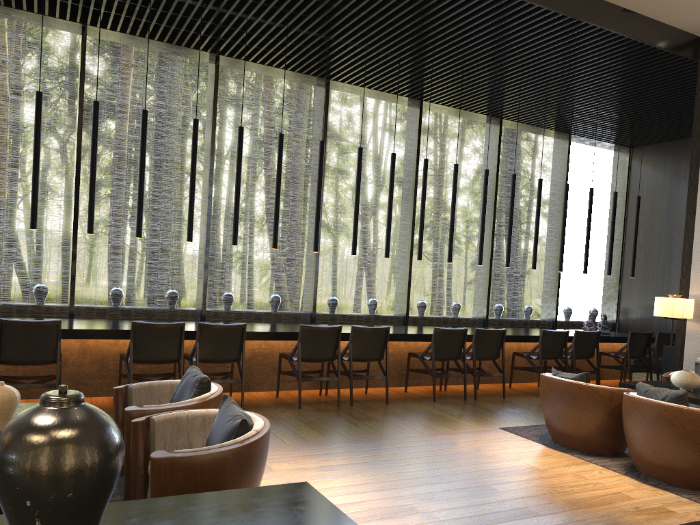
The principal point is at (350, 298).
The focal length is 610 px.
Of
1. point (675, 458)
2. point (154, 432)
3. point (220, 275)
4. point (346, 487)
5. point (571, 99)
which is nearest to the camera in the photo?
point (154, 432)

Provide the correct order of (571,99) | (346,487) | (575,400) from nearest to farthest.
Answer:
(346,487) < (575,400) < (571,99)

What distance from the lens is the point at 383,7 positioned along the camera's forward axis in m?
5.82

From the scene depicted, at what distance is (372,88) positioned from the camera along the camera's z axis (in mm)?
8351

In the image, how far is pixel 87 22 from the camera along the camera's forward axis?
664 cm

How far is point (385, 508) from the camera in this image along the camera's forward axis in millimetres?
3517

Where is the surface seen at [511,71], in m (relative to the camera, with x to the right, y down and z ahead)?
(1.96, -2.76, 7.35)

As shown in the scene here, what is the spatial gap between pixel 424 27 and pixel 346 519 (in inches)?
220

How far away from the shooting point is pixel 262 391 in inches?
263

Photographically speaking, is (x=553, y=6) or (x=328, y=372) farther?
(x=328, y=372)

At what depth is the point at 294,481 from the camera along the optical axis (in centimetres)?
388

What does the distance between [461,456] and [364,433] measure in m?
0.90

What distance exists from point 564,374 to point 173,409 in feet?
10.7

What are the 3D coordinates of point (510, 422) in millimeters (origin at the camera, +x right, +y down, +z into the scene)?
(1570, 1219, 5926)

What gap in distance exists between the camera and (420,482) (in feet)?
13.1

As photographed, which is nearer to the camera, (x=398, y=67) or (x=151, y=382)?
(x=151, y=382)

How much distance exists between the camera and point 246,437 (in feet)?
8.91

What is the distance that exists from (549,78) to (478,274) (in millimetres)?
3128

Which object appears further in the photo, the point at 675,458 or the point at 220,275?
the point at 220,275

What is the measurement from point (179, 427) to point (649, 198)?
9.84 meters

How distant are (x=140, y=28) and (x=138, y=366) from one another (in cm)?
374

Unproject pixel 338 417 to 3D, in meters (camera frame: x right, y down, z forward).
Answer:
(-0.11, 1.12, 5.70)

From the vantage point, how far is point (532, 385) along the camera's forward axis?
8.22 metres
